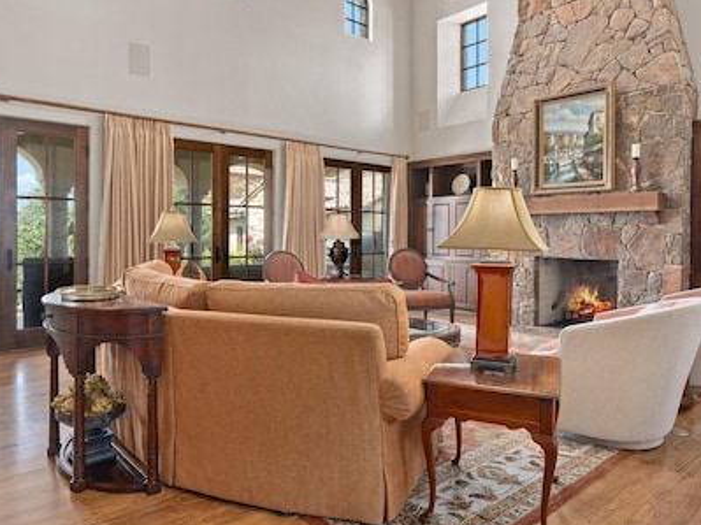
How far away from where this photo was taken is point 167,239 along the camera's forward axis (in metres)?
5.45

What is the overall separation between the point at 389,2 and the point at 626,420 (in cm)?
775

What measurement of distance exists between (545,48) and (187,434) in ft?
21.5

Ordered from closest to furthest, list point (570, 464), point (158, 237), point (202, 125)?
point (570, 464) < point (158, 237) < point (202, 125)

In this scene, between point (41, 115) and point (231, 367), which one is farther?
point (41, 115)

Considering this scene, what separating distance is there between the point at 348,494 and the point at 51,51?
5421mm

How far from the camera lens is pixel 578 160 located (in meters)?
6.69

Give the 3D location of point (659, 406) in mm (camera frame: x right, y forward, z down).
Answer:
(1697, 3092, 788)

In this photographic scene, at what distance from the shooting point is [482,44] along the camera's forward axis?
855 centimetres

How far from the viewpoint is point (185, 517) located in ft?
7.77

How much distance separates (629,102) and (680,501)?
4986mm

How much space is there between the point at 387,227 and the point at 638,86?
13.6ft

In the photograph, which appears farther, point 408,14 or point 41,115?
point 408,14

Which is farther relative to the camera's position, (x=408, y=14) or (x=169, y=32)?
(x=408, y=14)

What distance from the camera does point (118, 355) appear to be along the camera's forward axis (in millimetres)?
3099

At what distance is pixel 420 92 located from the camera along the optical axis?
358 inches

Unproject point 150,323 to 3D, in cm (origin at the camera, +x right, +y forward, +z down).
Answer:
(-91, 248, 28)

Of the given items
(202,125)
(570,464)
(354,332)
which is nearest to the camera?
(354,332)

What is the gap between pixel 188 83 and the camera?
653cm

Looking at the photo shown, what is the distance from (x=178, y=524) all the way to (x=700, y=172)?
6.14m

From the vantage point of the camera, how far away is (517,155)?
733 centimetres

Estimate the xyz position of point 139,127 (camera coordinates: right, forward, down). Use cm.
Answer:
(-237, 605, -152)

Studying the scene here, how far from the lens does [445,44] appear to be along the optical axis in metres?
8.78
